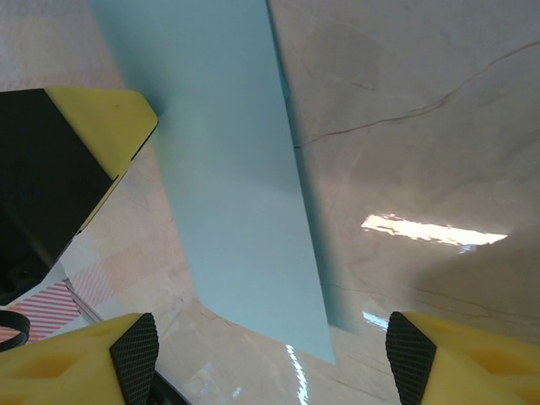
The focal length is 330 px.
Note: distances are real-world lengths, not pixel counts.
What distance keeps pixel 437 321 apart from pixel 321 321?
56 mm

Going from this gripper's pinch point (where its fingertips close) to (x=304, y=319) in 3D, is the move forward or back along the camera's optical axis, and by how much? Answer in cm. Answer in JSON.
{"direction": "forward", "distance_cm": 4.3}

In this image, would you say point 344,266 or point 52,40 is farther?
point 52,40

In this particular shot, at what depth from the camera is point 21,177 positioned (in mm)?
102

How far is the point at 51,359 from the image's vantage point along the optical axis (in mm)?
70

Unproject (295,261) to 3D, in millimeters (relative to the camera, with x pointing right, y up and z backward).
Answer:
(11, -22, -124)

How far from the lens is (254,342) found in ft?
0.58

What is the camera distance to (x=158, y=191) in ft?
0.60

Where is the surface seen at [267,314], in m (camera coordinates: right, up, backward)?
(0.001, -0.051, -0.154)

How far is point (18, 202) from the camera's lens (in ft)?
0.34

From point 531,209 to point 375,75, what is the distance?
44 millimetres

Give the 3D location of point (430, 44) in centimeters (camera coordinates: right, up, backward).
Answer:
(3.4, 3.3, -6.7)

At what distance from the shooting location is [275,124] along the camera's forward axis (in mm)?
103

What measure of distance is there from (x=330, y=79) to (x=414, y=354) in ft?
0.23

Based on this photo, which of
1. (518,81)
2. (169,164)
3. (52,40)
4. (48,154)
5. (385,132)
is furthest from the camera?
(52,40)

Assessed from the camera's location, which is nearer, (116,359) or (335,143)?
(116,359)

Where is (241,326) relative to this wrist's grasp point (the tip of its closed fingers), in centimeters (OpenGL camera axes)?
(-1.5, -3.2, -8.7)

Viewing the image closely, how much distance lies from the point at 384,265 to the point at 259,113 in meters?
0.06

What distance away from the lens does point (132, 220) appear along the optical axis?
0.759 feet

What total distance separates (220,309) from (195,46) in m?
0.14

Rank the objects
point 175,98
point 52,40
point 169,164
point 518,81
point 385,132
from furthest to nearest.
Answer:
point 52,40 → point 169,164 → point 175,98 → point 385,132 → point 518,81

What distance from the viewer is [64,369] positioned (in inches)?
2.77

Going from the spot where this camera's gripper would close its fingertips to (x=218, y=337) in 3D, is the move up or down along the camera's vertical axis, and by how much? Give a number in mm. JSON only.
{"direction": "down", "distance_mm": 50}

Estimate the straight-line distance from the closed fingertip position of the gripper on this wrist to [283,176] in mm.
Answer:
47

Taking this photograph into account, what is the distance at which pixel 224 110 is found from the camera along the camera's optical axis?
117 millimetres

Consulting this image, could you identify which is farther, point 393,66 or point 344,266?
point 344,266

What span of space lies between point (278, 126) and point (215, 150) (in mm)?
37
